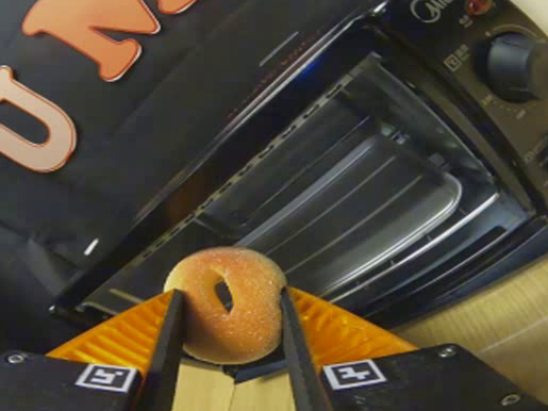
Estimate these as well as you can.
Input: Could you check which is nearer to the camera, pixel 35,306 or pixel 170,126?
a: pixel 35,306
b: pixel 170,126
Output: b
Input: depth of pixel 182,40 relative to pixel 328,77, how much more
a: 45 centimeters
b: 18 centimeters
c: 12 centimeters
d: 29 centimeters
Output: a
Input: At what distance from the camera does pixel 377,363 appear?
a: 4 centimeters
b: 7 centimeters
Output: b
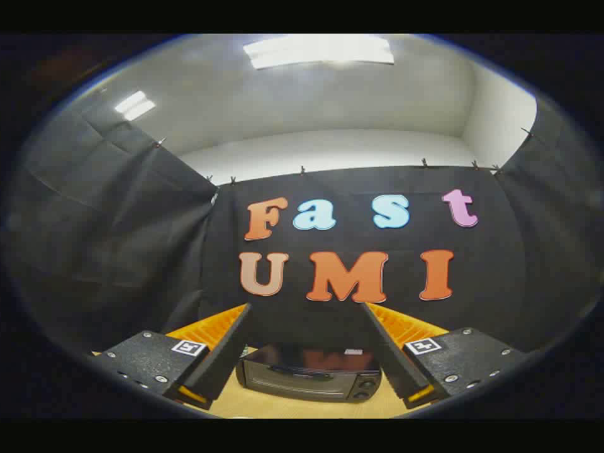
Input: Could you check which is nearer to the camera, the black toaster oven at 310,377 or pixel 195,184?
a: pixel 195,184
b: the black toaster oven at 310,377
Output: b
Input: depth of pixel 284,205 relative to pixel 464,244, how much more
a: 17 centimeters
b: 37 centimeters
Output: b
Input: At what distance from the camera does pixel 312,141 appear?
a: 210 centimeters
b: 299 centimeters
Output: a
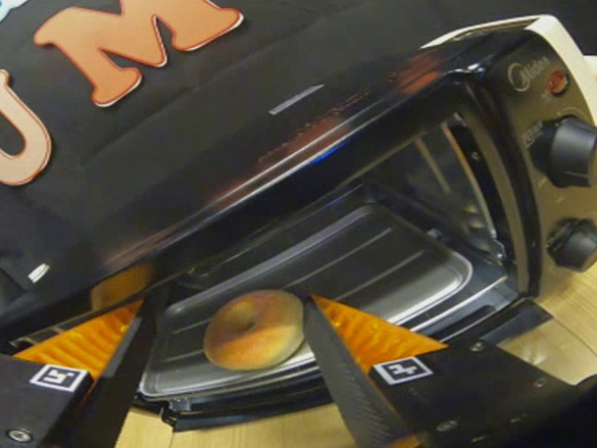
Input: Could you check which is nearer to the camera, the black toaster oven at 482,145 or the door at 237,410?
a: the black toaster oven
b: the door
Output: a
Input: At what distance from the camera does the metal baking tray at 380,267 appear?
a: 30 centimeters
b: 63 centimeters
c: 43 centimeters
d: 20 centimeters
Output: d
